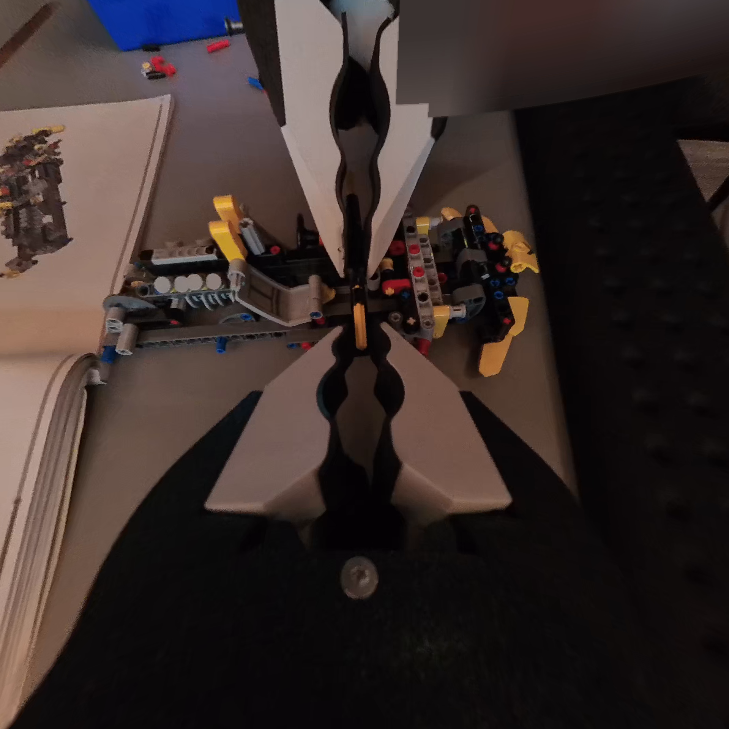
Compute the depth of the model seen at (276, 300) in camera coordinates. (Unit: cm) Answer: 16.2 centimeters
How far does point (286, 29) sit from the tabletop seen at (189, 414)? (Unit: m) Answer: 0.174 meters
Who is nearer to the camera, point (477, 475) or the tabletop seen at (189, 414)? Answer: Point (477, 475)
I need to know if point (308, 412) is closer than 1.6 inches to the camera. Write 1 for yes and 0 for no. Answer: 0
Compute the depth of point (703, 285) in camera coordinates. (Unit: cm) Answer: 16.4 centimeters
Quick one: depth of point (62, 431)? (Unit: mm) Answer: 149 millimeters
